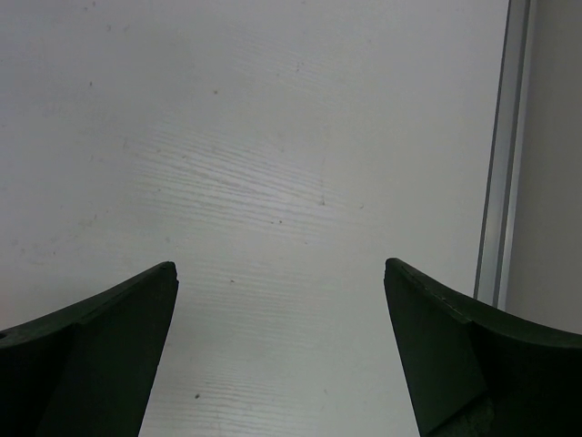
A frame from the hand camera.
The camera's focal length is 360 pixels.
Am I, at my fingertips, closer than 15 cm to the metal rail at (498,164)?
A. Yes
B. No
B.
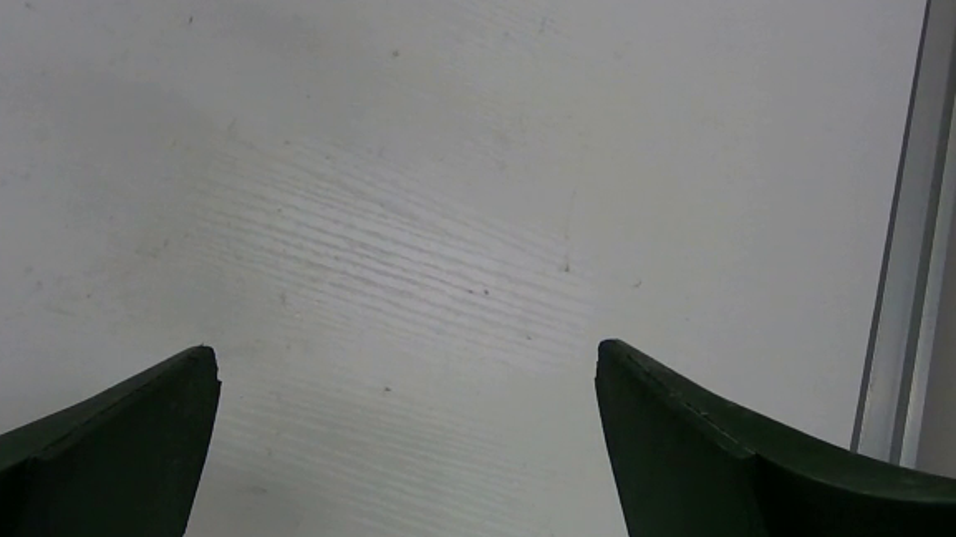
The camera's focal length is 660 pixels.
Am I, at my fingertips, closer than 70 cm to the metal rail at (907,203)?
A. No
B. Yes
B.
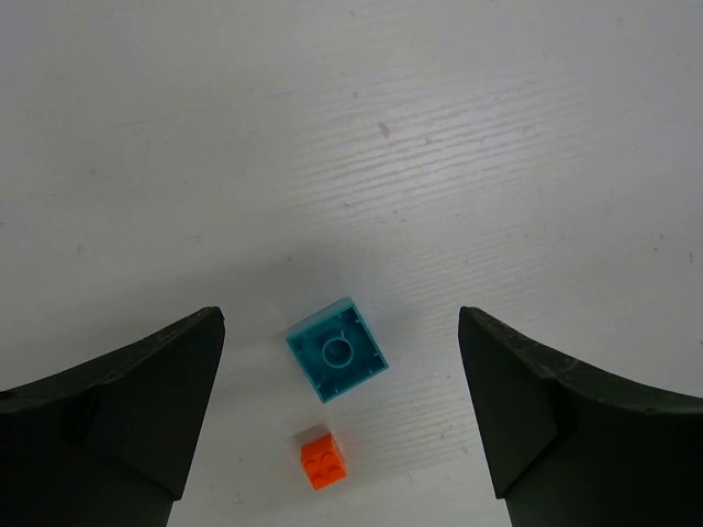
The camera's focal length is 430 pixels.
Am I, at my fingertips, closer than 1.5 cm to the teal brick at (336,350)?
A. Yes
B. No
B.
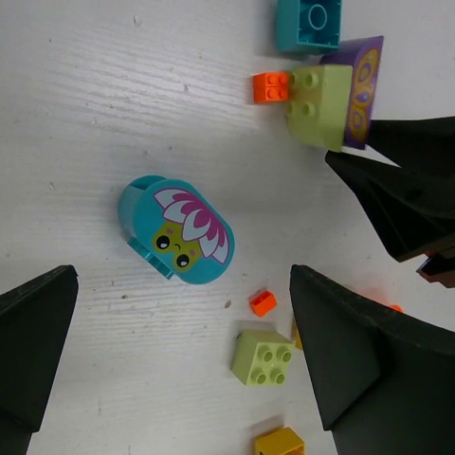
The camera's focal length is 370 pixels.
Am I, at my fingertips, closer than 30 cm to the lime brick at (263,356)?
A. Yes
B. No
A.
